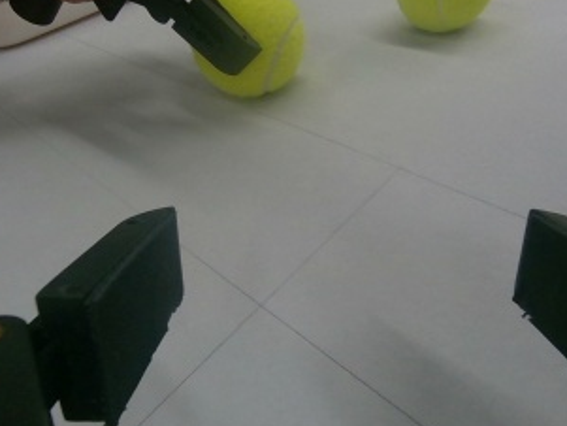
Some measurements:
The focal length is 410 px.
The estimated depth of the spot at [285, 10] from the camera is 9 inches.
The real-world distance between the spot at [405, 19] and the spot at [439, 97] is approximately 5 inches.
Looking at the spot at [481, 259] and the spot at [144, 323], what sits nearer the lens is the spot at [144, 323].
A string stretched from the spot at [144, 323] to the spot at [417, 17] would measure 11 inches.
